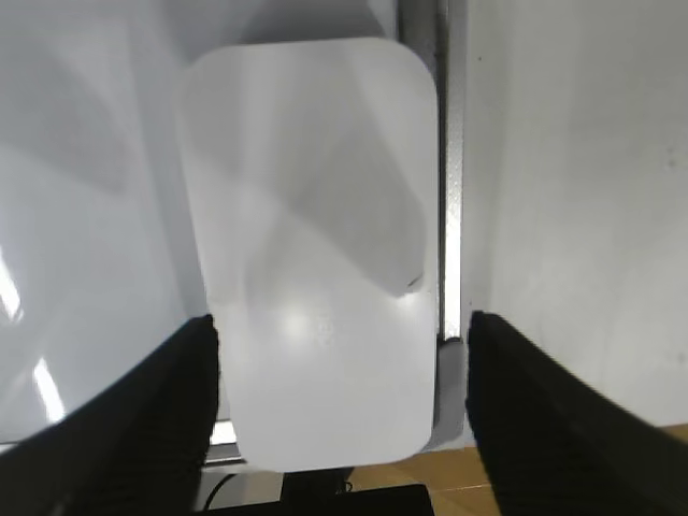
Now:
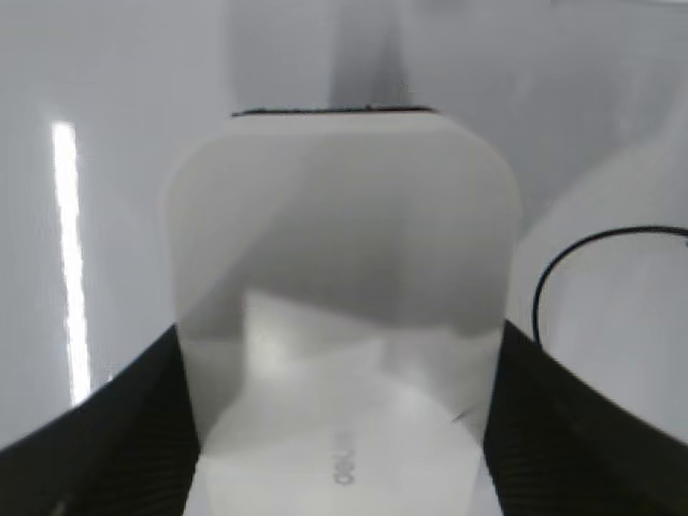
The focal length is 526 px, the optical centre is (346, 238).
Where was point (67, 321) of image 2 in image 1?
out of view
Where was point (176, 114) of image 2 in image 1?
out of view
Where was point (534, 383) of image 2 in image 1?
on the gripper
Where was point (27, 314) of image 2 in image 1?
out of view
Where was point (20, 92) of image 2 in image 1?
out of view
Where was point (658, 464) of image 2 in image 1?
on the gripper
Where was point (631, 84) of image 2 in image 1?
out of view
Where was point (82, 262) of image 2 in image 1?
out of view
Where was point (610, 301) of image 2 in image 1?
out of view
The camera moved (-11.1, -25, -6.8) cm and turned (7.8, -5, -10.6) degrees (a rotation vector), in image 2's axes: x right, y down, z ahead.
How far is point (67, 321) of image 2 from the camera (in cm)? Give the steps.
Match in image 1: out of view, so can't triangulate
Estimated depth ≈ 16.6 cm
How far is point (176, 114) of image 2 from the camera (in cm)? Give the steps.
Match in image 1: out of view, so can't triangulate
Estimated depth ≈ 14.2 cm
